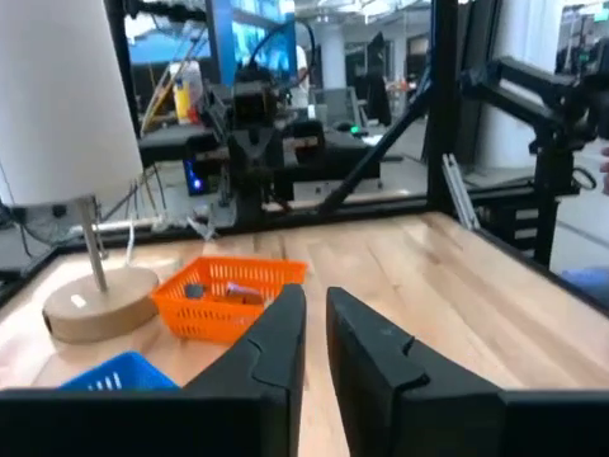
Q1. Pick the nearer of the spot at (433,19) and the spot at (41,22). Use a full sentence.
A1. Looking at the spot at (433,19) and the spot at (41,22), what sits nearer the lens is the spot at (41,22).

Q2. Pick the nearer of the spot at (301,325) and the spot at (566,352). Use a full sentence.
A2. Looking at the spot at (301,325) and the spot at (566,352), what sits nearer the lens is the spot at (301,325).

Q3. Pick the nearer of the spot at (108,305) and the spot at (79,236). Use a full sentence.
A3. Looking at the spot at (108,305) and the spot at (79,236), what sits nearer the lens is the spot at (108,305).

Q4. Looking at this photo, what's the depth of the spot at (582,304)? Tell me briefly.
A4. The depth of the spot at (582,304) is 47.7 centimetres.

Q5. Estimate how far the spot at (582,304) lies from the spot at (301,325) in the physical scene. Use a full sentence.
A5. The spot at (301,325) and the spot at (582,304) sit about 50.7 centimetres from each other.

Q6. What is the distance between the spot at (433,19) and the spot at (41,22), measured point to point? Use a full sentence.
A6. The vector from the spot at (433,19) to the spot at (41,22) has a length of 58.6 centimetres.

